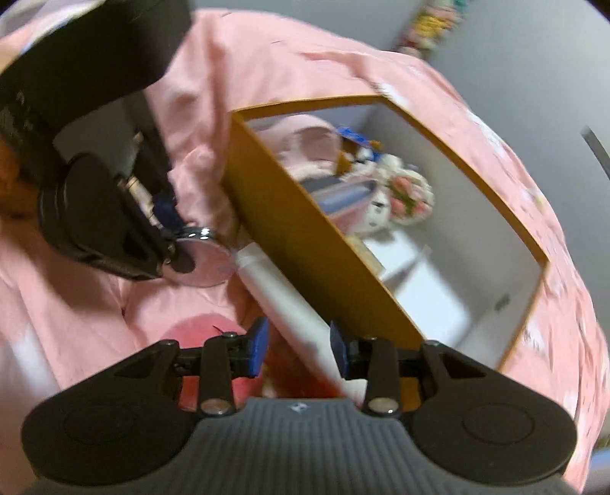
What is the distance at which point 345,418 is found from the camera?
54 millimetres

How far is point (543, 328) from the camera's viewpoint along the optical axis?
406mm

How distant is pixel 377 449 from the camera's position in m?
0.044

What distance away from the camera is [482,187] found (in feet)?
0.844

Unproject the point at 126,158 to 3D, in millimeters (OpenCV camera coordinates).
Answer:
(-99, -57, 134)

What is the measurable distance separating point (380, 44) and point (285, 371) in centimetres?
207.1

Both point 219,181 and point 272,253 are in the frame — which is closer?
point 272,253

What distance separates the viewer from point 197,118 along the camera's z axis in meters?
0.251

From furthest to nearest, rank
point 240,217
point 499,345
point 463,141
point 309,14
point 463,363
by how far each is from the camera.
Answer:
point 309,14 > point 463,141 > point 240,217 > point 499,345 > point 463,363

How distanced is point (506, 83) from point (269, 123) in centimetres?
186.0

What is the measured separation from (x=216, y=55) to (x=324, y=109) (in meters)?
0.131

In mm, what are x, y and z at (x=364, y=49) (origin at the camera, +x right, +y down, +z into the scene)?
(193, -640, 694)

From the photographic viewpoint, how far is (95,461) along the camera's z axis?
0.106 feet

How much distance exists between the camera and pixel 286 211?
0.656 feet

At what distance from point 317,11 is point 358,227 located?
5.111 feet

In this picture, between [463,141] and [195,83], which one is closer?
[195,83]

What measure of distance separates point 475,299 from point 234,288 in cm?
27.8

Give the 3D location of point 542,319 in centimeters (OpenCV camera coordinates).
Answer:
(48.1, 12.1, 41.6)

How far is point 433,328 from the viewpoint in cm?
27.2

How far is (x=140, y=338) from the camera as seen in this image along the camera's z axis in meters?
0.197

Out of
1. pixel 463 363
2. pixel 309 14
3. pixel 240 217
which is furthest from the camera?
pixel 309 14

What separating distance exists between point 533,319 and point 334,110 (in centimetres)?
48.6
